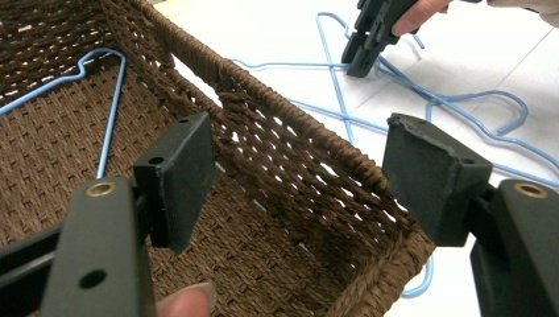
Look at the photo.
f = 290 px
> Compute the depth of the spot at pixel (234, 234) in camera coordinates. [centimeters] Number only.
22.4
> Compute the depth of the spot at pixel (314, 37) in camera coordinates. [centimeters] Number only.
39.8
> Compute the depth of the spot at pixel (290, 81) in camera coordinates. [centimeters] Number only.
34.2
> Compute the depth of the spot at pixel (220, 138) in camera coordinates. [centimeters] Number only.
22.7
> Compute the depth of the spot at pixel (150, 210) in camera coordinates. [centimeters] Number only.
7.9
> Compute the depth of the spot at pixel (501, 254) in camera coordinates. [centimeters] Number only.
6.7
